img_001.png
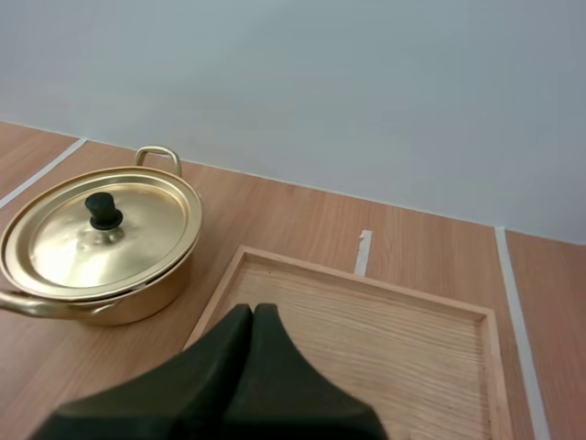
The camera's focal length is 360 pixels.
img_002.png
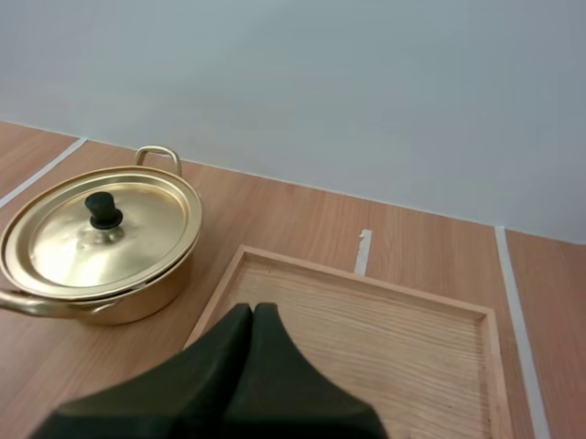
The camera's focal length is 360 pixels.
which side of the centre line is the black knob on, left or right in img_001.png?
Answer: Left
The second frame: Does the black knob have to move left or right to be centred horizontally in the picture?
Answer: Right
